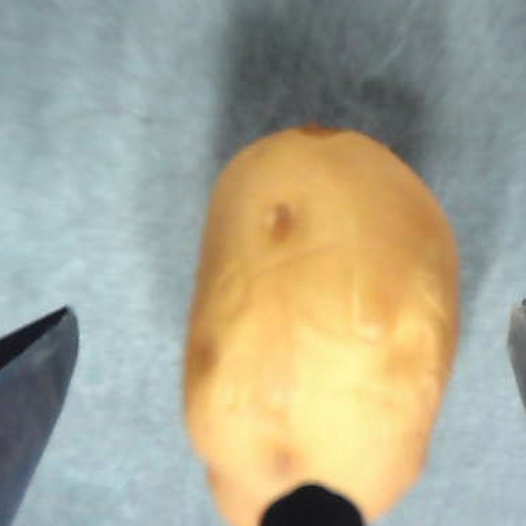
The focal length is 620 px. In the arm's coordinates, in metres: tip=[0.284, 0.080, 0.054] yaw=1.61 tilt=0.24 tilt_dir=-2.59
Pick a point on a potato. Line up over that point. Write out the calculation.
Potato: at (325, 322)
Spot straight below the gripper: (303, 322)
Error right in the image: about 0.006 m
Error up in the image: about 0.009 m
Image right, in the arm's axes = (cos(yaw), sin(yaw)) = (cos(1.61), sin(1.61)) = (-0.039, 0.999)
Image up, in the arm's axes = (-sin(yaw), cos(yaw)) = (-0.999, -0.039)
Move = error right * image right + error up * image up = 0.006 * (-0.039, 0.999) + 0.009 * (-0.999, -0.039) = (-0.009, 0.006) m
Goal = tip + move = (0.284, 0.080) + (-0.009, 0.006) = (0.275, 0.086) m
Distance to move = sqrt((-0.009)^2 + 0.006^2) = 0.011 m
Already lined up (within 0.02 m)? 0.011 < 0.02, so yes
